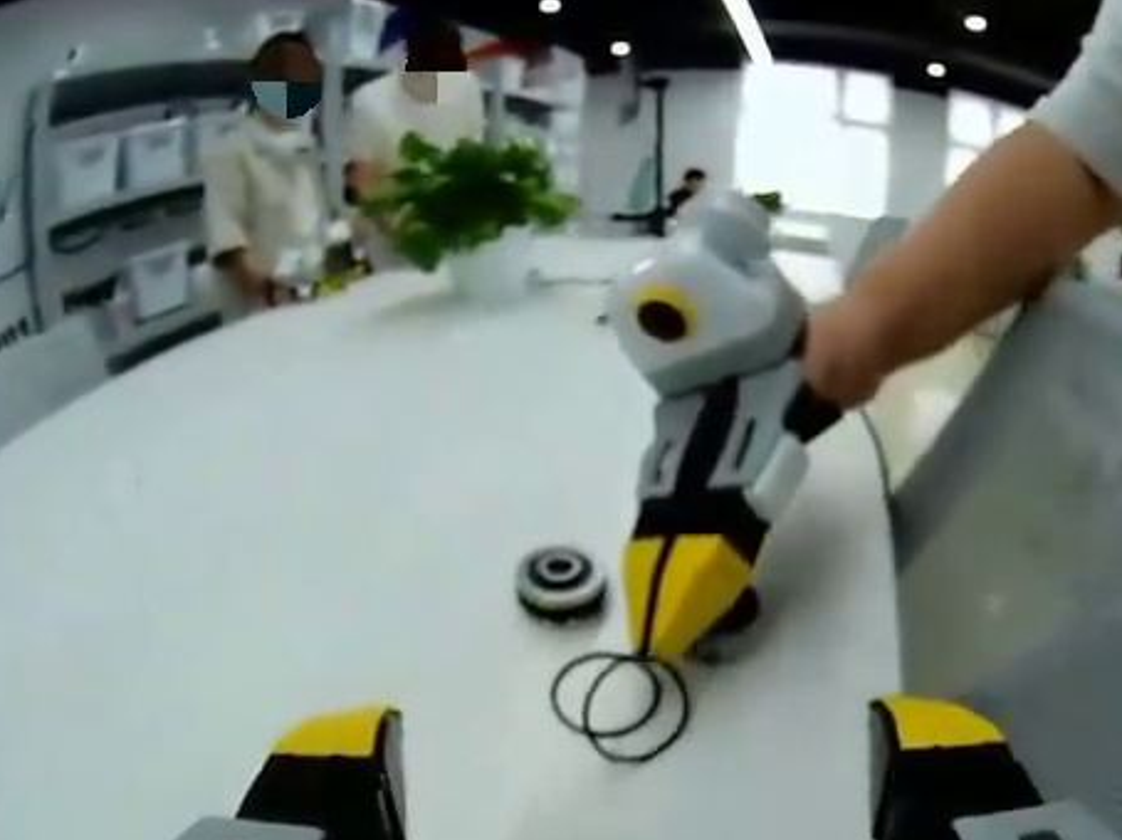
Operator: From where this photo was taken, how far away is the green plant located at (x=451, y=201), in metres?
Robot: 0.717 metres
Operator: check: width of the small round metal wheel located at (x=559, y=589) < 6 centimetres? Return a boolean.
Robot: True
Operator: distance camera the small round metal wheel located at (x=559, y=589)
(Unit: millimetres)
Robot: 230 millimetres
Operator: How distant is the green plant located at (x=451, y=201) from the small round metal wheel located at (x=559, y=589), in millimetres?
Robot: 725 millimetres
